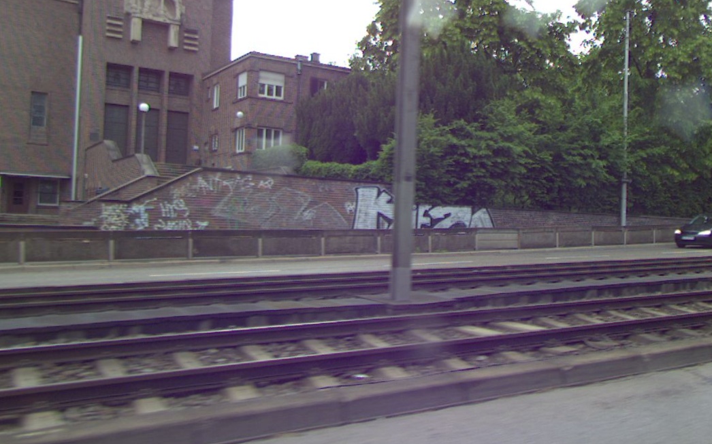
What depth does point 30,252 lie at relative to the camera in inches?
674

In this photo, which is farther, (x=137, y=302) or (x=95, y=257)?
(x=95, y=257)

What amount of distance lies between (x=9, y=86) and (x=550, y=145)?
32.6m

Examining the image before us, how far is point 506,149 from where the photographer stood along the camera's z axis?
88.6 ft

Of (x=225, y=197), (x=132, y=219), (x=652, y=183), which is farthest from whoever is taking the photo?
(x=652, y=183)

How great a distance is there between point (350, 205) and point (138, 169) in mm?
9744

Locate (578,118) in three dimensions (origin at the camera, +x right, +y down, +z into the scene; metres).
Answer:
(10.05, -4.50, 29.85)

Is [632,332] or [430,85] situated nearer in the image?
[632,332]

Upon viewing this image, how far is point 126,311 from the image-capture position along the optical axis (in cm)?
720

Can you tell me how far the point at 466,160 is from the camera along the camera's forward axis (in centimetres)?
2666

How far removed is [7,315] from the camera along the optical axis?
22.5 feet

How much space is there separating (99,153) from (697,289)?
3254 centimetres

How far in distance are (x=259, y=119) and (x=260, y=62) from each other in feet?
10.0

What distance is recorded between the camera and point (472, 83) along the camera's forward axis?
28012mm

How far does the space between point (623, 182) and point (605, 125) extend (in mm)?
2910

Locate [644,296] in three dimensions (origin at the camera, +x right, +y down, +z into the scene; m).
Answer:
(4.24, 1.05, 9.78)

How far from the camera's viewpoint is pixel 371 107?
28.7 metres

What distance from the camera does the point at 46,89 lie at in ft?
140

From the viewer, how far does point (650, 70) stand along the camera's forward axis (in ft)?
115

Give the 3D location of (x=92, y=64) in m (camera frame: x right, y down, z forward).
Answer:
(-15.95, -9.16, 40.80)

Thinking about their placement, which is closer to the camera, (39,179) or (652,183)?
(652,183)

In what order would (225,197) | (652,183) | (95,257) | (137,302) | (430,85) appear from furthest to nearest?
1. (652,183)
2. (430,85)
3. (225,197)
4. (95,257)
5. (137,302)

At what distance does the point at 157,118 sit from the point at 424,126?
23490 millimetres
